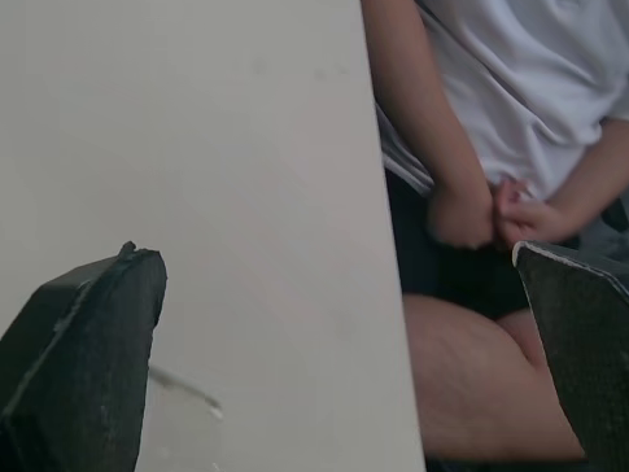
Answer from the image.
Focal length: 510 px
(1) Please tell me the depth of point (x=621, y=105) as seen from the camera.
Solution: 65.5 centimeters.
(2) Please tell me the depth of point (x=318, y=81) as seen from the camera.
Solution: 26.6 centimeters.
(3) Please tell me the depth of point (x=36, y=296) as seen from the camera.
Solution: 7.1 centimeters.
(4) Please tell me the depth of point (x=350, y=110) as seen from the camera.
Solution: 26.9 centimeters.
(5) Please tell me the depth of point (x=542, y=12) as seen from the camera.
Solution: 57.4 centimeters.
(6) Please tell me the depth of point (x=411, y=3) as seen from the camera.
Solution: 58.3 centimeters.
